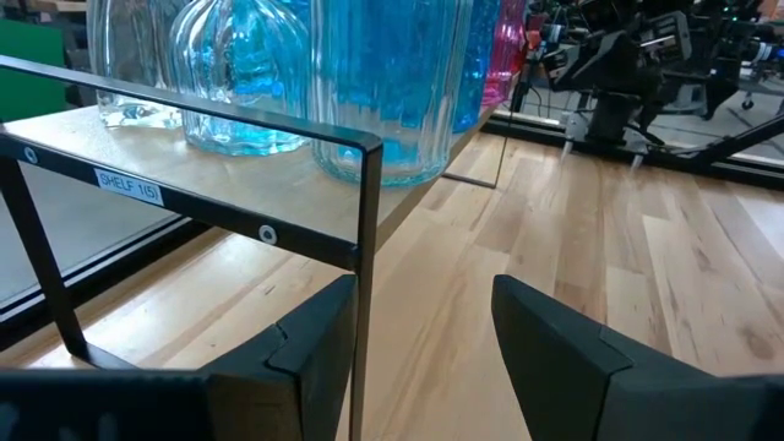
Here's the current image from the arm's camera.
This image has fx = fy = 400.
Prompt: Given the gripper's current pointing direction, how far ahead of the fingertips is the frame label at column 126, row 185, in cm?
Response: approximately 5.6 cm

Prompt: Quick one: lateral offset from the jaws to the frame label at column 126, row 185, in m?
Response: left by 0.118 m

